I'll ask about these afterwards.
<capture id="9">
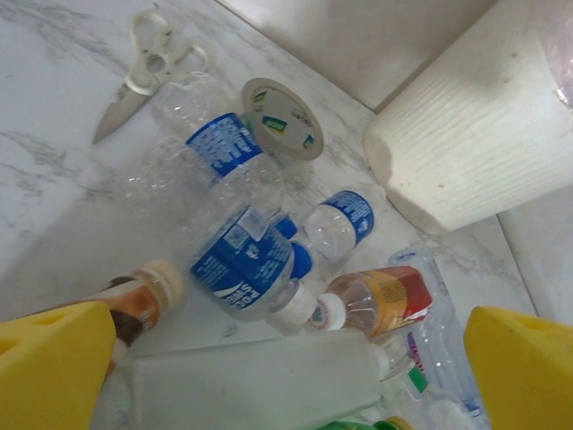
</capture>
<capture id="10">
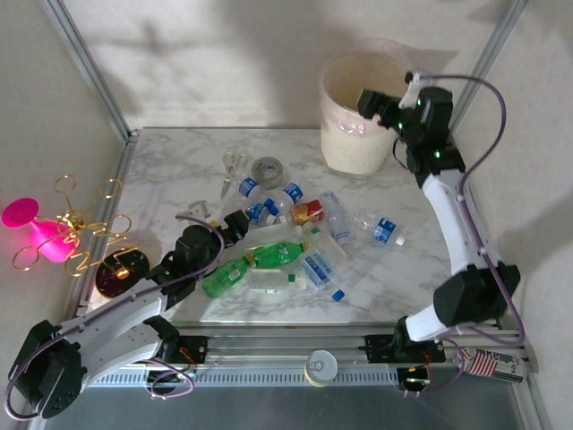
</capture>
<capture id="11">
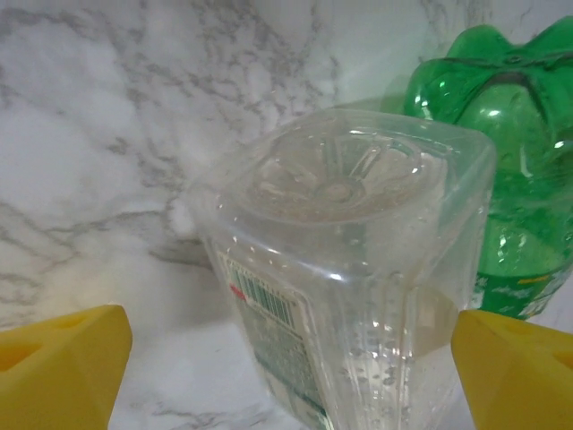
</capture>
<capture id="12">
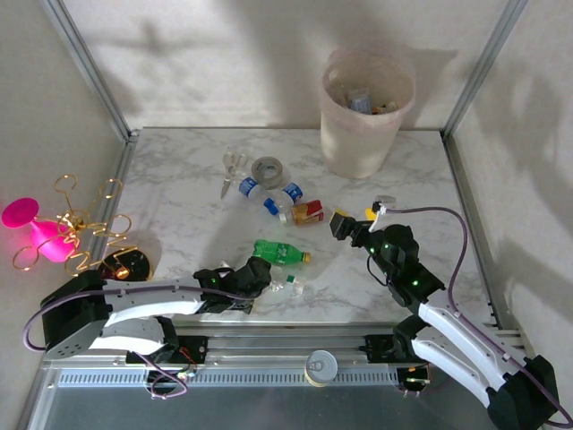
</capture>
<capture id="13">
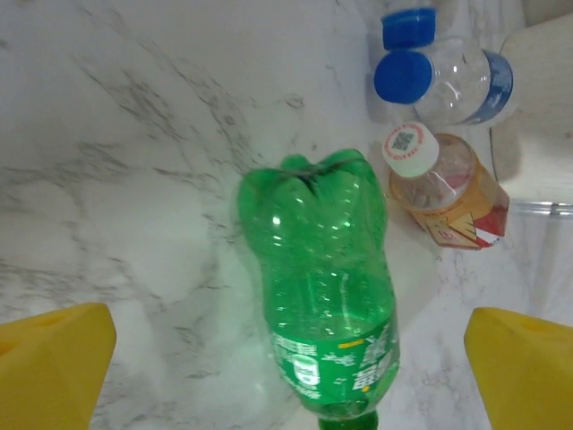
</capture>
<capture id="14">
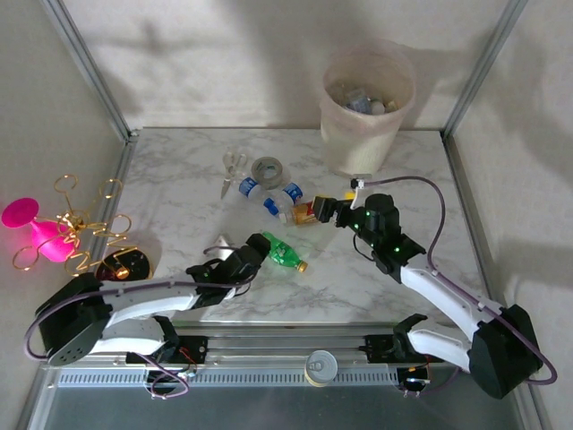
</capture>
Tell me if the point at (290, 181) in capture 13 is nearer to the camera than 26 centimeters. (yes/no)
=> yes
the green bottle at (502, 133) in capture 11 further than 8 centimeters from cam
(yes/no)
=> yes
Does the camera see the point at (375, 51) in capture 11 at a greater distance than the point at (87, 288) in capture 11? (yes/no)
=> yes
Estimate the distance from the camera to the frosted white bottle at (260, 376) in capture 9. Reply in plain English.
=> The camera is 19.5 centimeters from the frosted white bottle at (260, 376) in capture 9.
